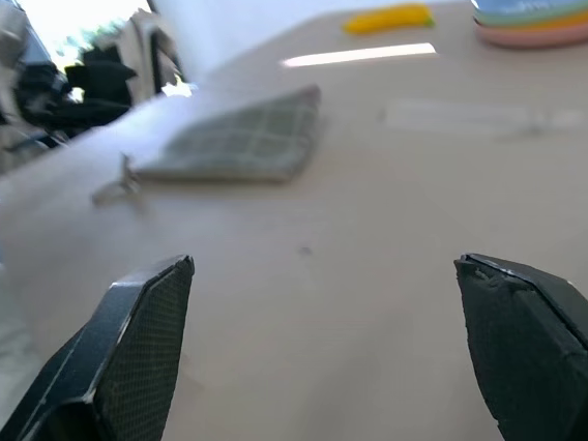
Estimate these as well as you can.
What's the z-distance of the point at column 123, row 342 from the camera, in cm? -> 6.3 cm
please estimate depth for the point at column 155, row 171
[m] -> 0.463 m
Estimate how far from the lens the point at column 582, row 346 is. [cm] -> 6.2 cm
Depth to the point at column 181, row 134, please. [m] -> 0.506 m
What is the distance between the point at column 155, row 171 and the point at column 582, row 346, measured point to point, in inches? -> 17.9 in
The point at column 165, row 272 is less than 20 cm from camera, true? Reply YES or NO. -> YES
